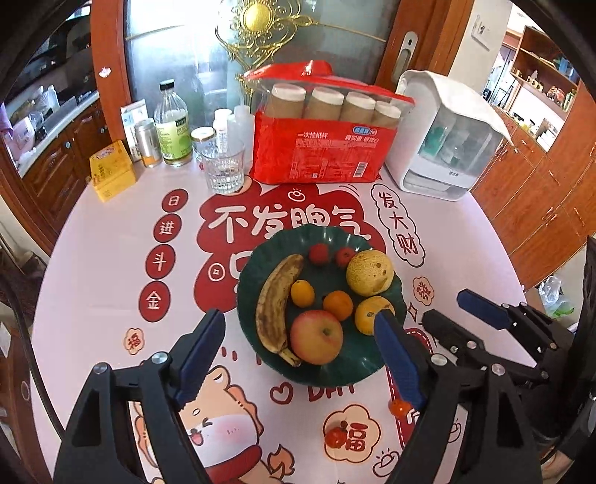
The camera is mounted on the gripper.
Question: Tell me how far it is between the banana seen at <270, 316> and the red apple seen at <315, 333>.
(A) 58 mm
(B) 98 mm
(C) 34 mm
Answer: A

Question: how wide would u say the red apple seen at <315, 333> is
(A) 61 mm
(B) 38 mm
Answer: A

Question: From the camera, how far is the banana?
(A) 503 mm
(B) 68 mm
(C) 259 mm
(D) 133 mm
Answer: C

Question: Find the distance between the red apple seen at <315, 333> and the camera.
(A) 513 mm
(B) 236 mm
Answer: B

